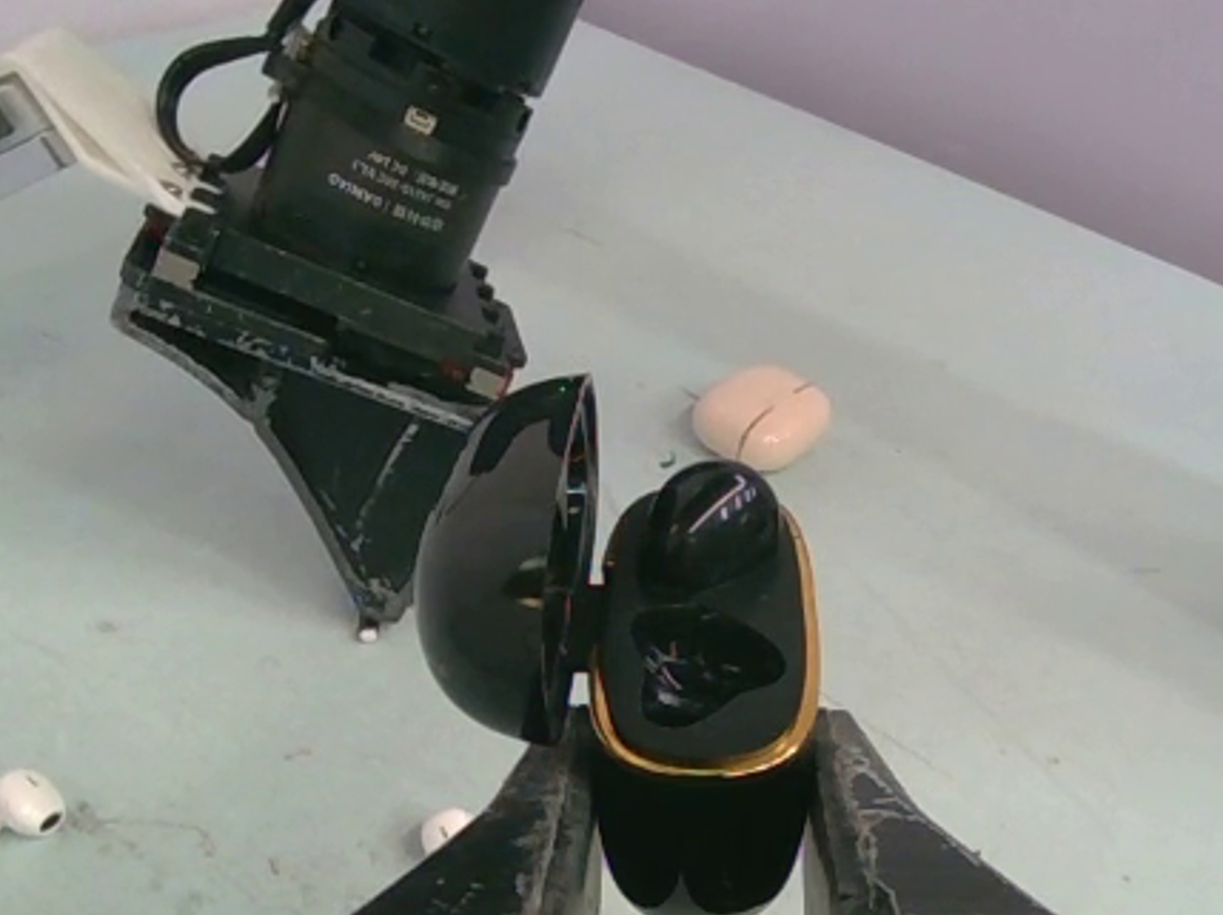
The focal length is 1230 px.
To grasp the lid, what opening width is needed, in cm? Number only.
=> 1.7
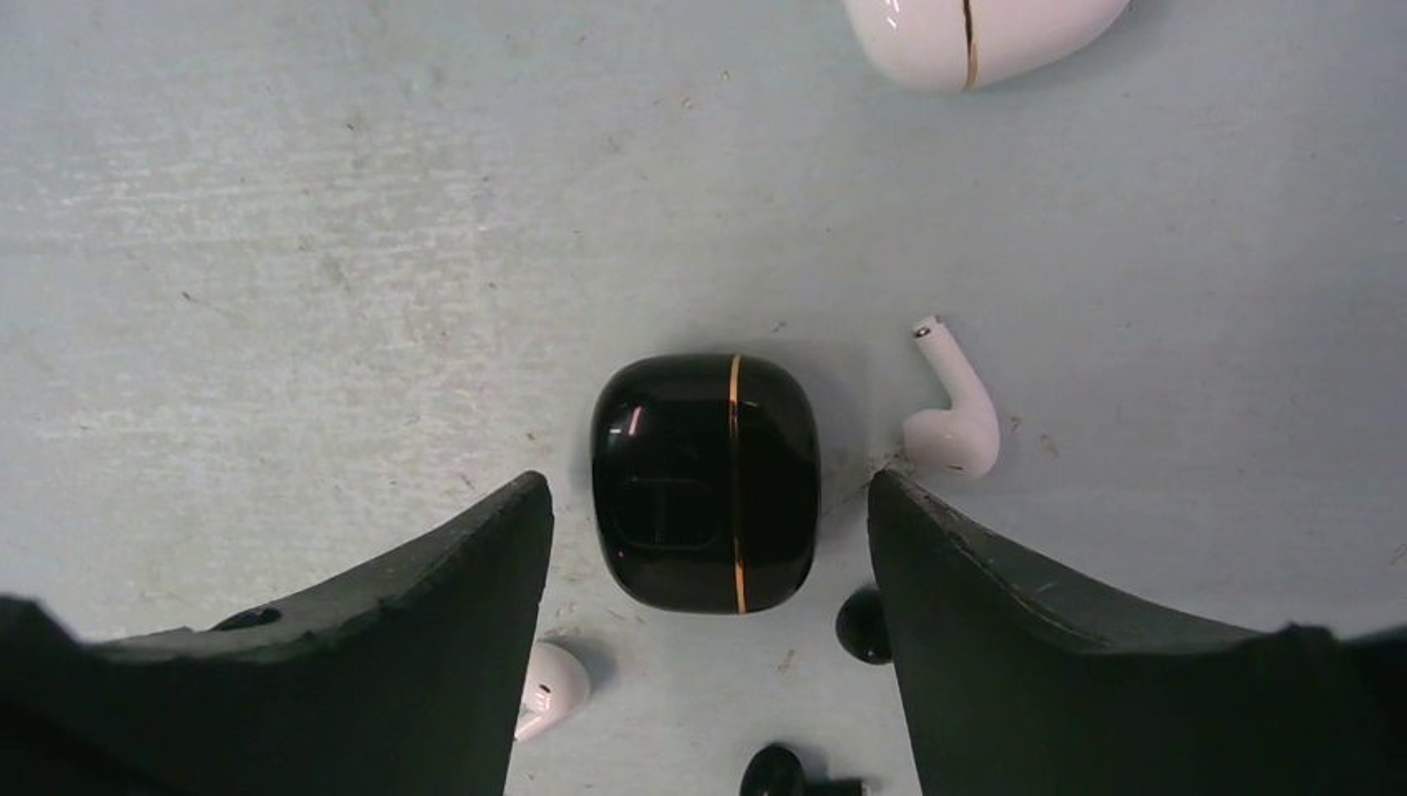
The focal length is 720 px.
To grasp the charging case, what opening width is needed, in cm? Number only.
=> 4.3
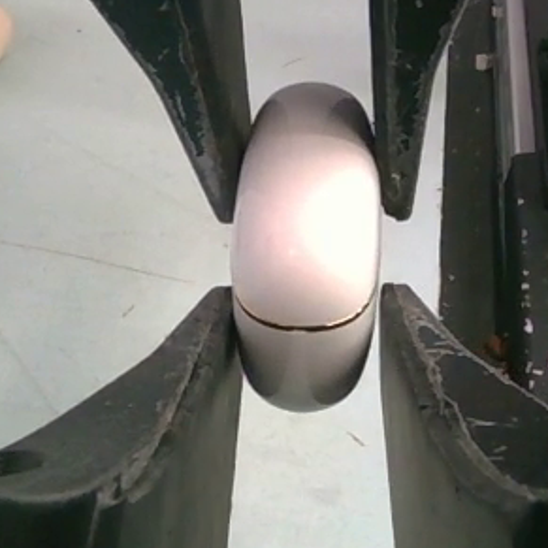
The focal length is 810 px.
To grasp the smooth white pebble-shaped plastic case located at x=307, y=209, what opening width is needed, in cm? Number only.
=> 2.2
